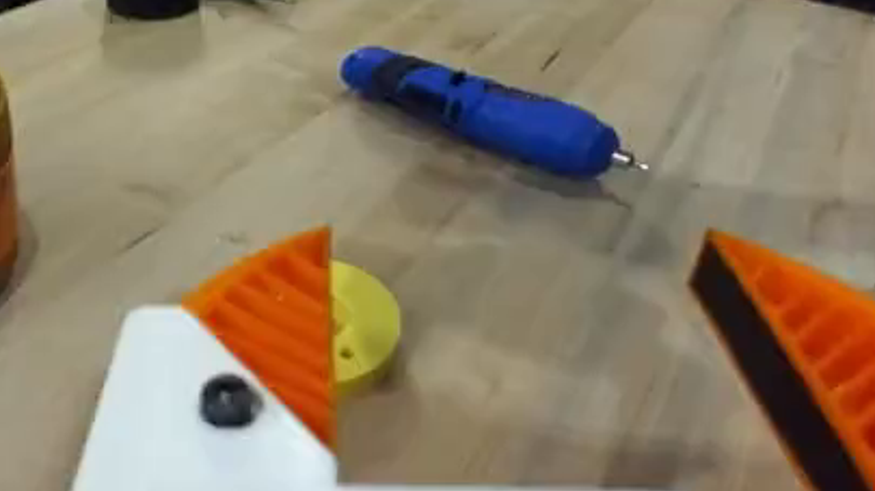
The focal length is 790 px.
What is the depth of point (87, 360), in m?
0.380
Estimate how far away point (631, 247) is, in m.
0.468
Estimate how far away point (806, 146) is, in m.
0.582
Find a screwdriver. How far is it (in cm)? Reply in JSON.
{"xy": [517, 122], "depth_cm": 52.1}
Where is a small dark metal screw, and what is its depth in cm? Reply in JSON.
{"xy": [230, 407], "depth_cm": 13.2}
